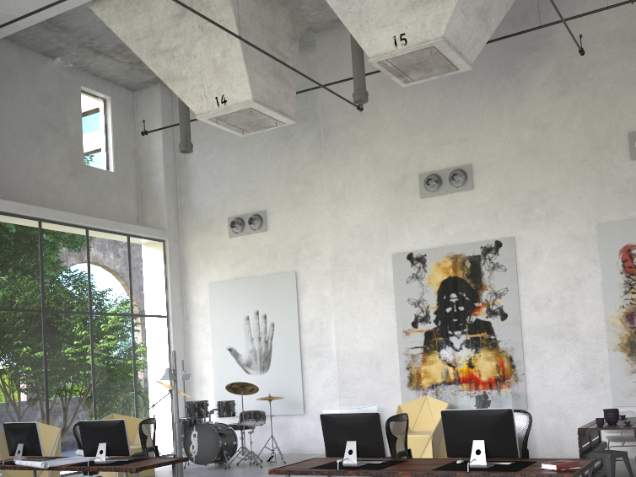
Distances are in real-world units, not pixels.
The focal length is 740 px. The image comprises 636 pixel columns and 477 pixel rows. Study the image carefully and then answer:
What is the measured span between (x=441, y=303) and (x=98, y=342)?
2409cm

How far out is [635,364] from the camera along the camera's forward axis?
11677mm

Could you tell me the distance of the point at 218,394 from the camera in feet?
53.7

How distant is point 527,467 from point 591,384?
5973mm

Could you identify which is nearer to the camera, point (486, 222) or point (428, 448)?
point (428, 448)

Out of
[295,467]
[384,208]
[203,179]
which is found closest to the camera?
[295,467]

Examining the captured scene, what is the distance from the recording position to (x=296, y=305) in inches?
614

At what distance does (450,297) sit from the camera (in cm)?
1342

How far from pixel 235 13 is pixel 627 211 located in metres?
6.89

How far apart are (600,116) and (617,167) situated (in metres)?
0.92

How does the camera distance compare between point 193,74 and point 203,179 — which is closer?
point 193,74

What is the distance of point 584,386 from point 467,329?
2.23m

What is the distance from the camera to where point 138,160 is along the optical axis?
17813mm

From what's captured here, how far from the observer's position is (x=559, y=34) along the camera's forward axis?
42.9 feet

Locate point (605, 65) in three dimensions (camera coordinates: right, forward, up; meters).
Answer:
(4.76, 12.60, 2.85)

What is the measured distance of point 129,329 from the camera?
3635cm

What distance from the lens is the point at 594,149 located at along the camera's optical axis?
12.5 metres

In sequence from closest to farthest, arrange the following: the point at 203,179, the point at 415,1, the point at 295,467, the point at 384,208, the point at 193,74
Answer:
the point at 295,467 < the point at 415,1 < the point at 193,74 < the point at 384,208 < the point at 203,179

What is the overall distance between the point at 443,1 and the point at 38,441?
794 centimetres

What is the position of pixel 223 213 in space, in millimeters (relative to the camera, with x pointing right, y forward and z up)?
(-2137, 16919, 540)

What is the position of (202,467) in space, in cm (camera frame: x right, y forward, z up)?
(-223, 1396, -442)

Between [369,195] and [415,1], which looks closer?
[415,1]

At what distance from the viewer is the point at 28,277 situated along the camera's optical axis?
3221 cm
